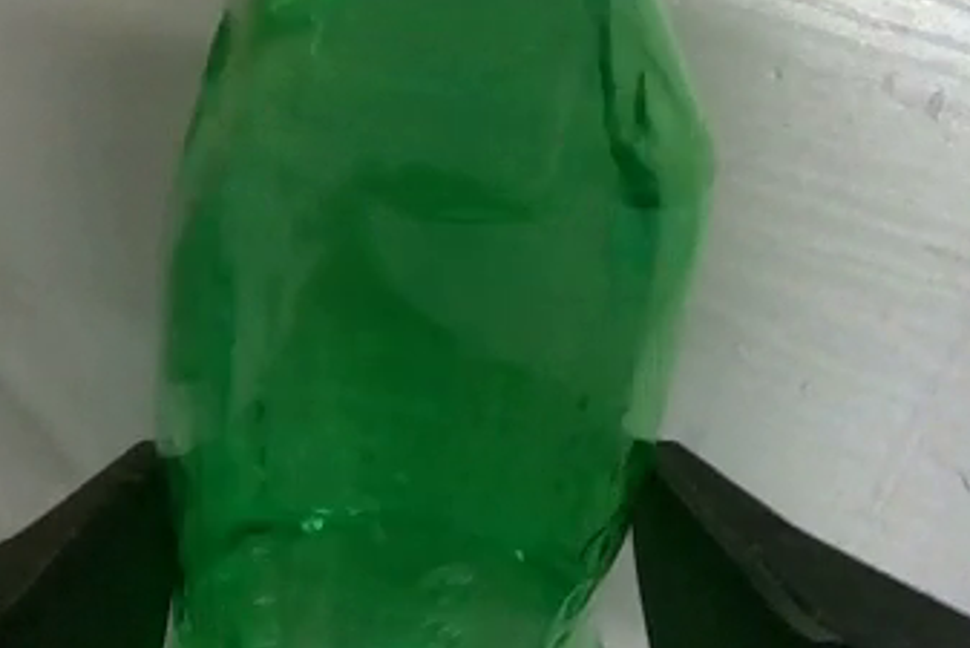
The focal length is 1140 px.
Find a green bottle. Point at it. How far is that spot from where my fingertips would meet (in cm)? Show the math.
Where the fingertips would meet: at (401, 471), depth ≈ 14.9 cm
Green bottle: at (444, 191), depth ≈ 11.9 cm
Forward = object depth − fingertip depth = 11.9 − 14.9 = -3.0 cm
Right of the fingertips ≈ 0.5 cm
Down from the fingertips ≈ -3.4 cm
Straight-line distance = √(forward² + right² + down²) = √((-3.0)² + 0.5² + (-3.4)²) = 4.6 cm
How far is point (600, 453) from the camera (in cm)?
13.3
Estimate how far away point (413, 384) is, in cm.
12.7
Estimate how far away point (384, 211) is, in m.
0.120
